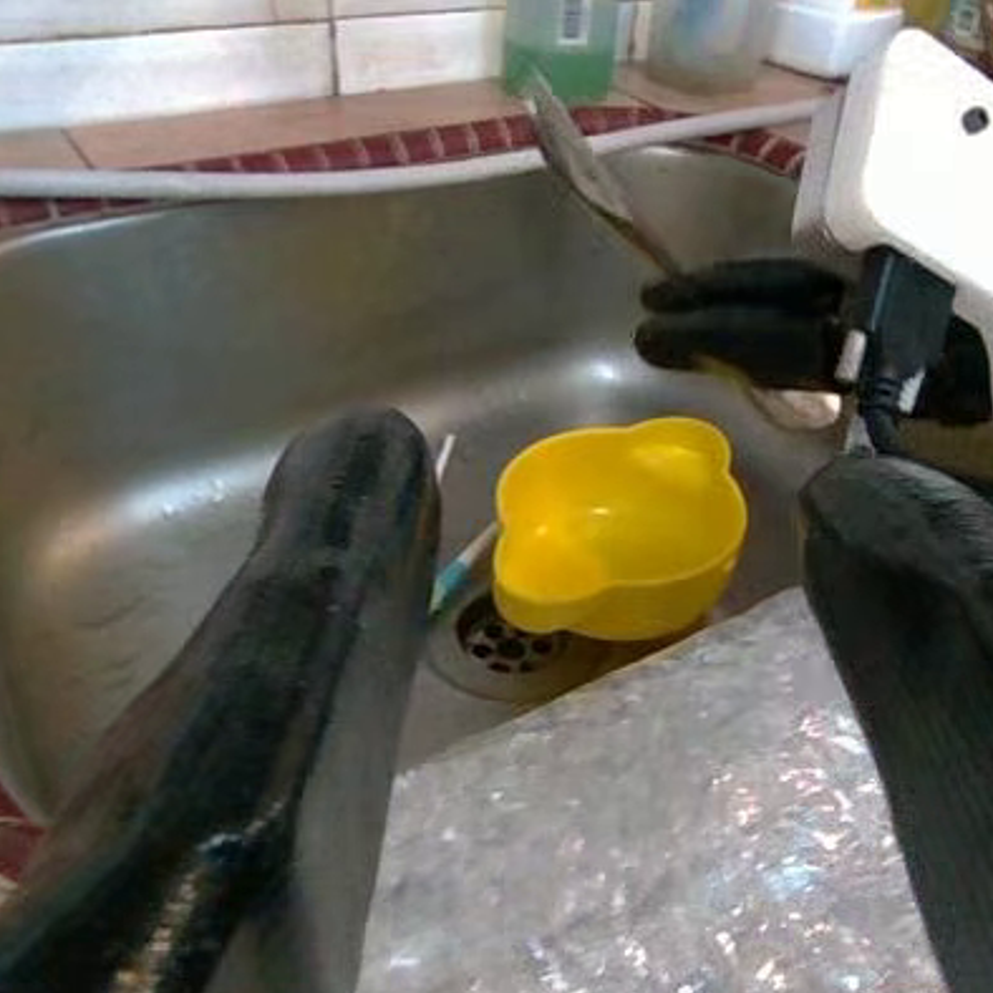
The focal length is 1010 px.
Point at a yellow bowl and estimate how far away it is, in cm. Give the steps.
Location: (613, 520)
Edges: (495, 530), (747, 530)
Size in the image = 747 − 495 = 252 px
Physical size ≈ 10.5 cm
Distance from the camera = focal length × physical size ÷ size in the image = 1010 × 10.5 ÷ 252 = 42.1 cm
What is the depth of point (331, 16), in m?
0.493
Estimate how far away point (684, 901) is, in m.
0.139
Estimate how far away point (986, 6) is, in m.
0.664
